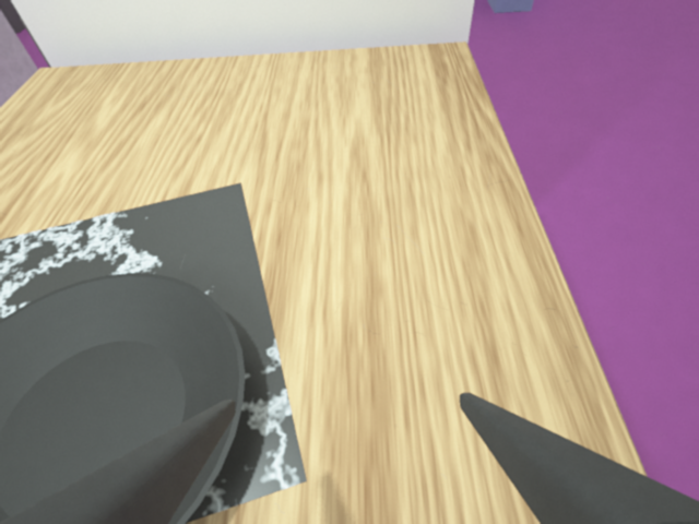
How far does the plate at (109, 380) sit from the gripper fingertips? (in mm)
172
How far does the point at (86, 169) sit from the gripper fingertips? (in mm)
377
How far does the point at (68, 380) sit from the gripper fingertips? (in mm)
196
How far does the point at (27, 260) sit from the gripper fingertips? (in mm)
308
